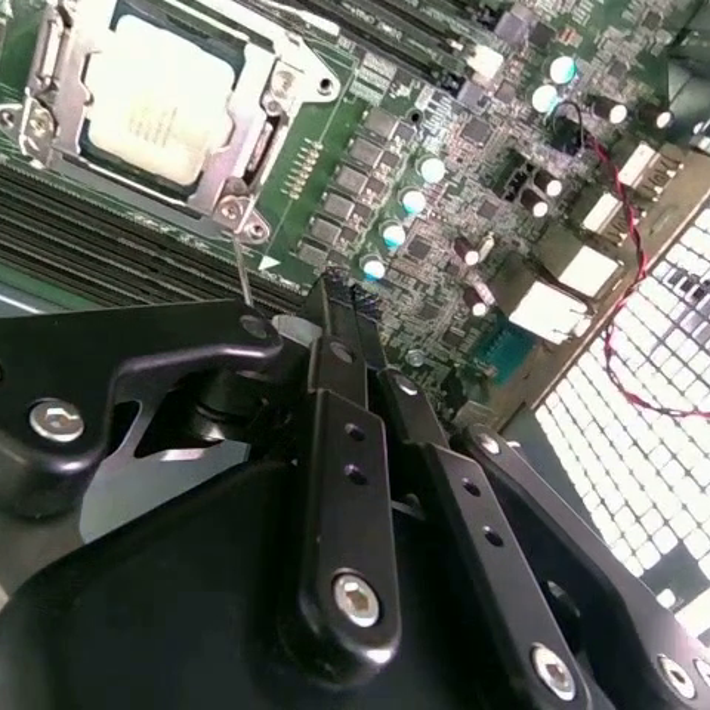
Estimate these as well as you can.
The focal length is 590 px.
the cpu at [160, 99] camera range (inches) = 7.4
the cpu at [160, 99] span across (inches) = 1.9
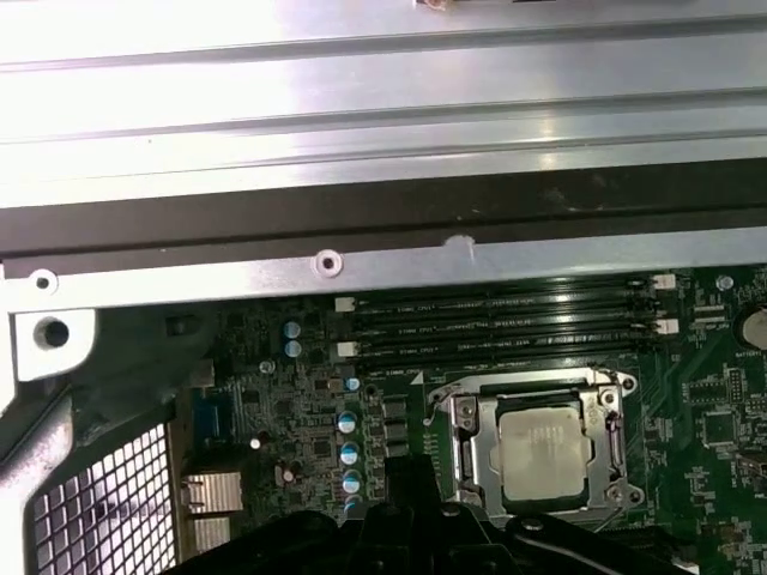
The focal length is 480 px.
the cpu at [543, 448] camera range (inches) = 8.8
